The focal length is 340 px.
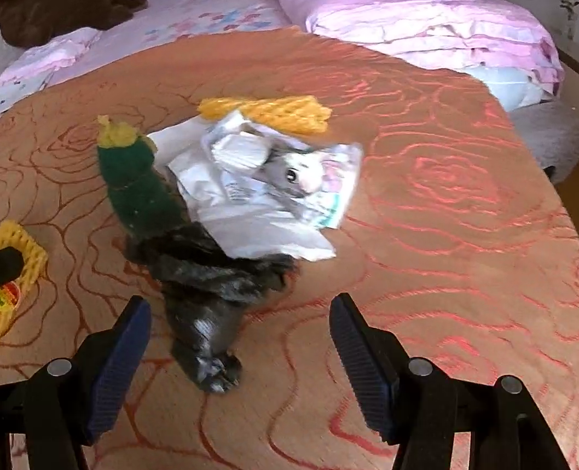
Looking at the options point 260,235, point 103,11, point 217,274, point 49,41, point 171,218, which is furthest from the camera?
point 103,11

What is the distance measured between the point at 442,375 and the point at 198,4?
4.951 feet

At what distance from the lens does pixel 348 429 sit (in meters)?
0.121

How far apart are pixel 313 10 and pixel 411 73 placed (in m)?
0.450

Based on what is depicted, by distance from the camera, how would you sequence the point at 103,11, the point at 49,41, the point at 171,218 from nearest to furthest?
1. the point at 171,218
2. the point at 49,41
3. the point at 103,11

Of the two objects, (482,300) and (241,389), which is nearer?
(241,389)

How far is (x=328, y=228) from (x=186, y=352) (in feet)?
0.329

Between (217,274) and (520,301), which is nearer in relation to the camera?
(217,274)

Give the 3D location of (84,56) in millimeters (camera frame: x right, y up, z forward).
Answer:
(-693, 626, 890)

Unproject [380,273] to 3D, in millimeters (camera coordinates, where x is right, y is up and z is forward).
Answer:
(46, -20, 167)

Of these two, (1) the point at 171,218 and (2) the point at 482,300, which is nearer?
(2) the point at 482,300

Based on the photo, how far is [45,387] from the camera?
0.058m

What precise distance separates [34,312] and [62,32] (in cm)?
147.3

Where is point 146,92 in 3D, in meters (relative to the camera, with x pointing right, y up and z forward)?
(-0.145, 0.148, 0.304)

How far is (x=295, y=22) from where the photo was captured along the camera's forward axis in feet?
2.341

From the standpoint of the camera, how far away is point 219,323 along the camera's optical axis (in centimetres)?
12.2

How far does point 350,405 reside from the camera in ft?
0.416

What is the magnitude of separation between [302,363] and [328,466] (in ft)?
0.157

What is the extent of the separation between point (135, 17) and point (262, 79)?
1400mm

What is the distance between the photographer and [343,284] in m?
0.164

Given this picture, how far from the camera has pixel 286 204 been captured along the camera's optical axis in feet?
0.535

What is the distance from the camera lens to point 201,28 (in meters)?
0.876

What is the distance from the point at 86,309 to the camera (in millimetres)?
153
